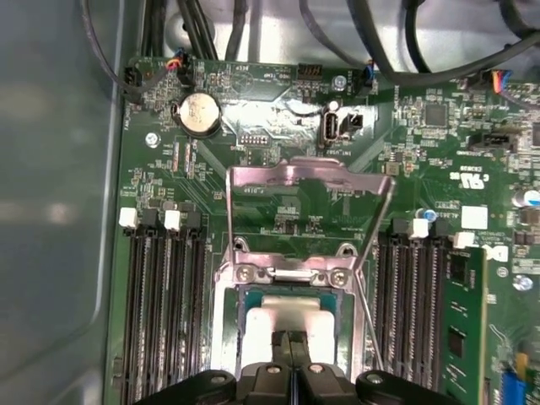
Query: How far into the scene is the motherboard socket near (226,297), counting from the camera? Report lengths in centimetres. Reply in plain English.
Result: Measured from the camera, the motherboard socket near (226,297) is 16.8 centimetres away.
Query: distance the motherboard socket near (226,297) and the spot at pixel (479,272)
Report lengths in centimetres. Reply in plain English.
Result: The Euclidean distance from the motherboard socket near (226,297) to the spot at pixel (479,272) measures 11.6 centimetres.
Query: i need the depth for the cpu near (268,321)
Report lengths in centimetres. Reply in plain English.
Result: The cpu near (268,321) is at a depth of 16.2 centimetres.
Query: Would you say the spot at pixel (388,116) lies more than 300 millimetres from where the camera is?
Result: No
